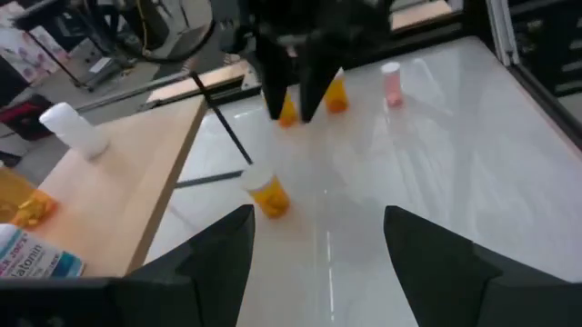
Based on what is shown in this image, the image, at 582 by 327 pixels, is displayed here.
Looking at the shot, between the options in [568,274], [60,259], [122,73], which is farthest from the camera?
[122,73]

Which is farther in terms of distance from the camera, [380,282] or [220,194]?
[220,194]

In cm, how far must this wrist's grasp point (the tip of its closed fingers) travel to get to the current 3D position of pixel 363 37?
17.2

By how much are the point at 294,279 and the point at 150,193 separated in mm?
178

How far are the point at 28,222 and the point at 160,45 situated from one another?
4.053 m

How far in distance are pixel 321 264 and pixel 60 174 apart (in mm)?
322

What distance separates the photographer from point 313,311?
305 millimetres

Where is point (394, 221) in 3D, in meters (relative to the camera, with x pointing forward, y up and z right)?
(0.096, -0.018, 0.033)

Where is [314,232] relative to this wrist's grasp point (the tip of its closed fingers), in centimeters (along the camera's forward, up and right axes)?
(25.1, -6.1, 1.5)

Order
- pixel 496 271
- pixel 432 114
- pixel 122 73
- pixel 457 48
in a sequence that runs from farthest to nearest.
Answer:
pixel 122 73
pixel 457 48
pixel 432 114
pixel 496 271

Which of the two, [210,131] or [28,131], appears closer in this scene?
[210,131]

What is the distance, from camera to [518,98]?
1.286 ft

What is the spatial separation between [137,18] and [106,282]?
14.811 feet

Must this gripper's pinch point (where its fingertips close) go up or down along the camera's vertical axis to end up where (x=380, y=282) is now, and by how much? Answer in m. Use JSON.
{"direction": "down", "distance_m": 0.101}

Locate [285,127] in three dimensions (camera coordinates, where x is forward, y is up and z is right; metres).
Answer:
(0.514, 0.068, -0.013)

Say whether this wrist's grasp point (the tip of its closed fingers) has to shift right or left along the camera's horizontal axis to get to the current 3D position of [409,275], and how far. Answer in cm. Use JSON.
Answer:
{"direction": "right", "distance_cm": 2.4}

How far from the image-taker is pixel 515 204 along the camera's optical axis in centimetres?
30.8

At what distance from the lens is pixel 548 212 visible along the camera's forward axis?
294 millimetres

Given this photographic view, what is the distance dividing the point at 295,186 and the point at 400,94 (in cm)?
21.6

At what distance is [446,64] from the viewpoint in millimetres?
486

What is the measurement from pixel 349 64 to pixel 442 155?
277mm

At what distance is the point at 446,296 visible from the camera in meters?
0.070

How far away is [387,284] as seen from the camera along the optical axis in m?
0.299

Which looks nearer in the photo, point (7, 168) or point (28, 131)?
point (7, 168)

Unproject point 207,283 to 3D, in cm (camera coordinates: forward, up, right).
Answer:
(6.3, -2.5, -1.9)

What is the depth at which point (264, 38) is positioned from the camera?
11.53 inches

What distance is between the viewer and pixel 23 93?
382.9cm
